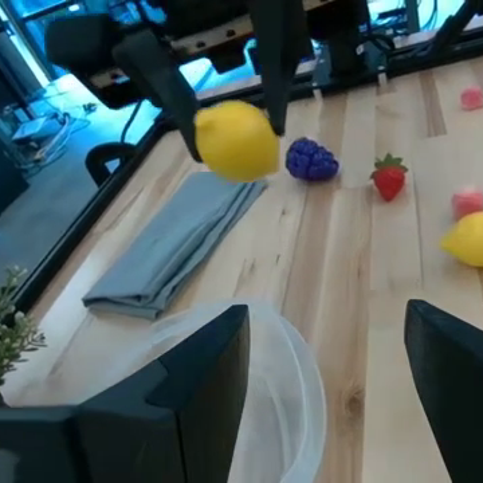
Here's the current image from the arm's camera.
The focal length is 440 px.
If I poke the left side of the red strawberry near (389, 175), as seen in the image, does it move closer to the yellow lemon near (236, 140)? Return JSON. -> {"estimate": "no"}
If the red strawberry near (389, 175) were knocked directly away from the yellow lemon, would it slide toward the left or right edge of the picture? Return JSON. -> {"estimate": "right"}
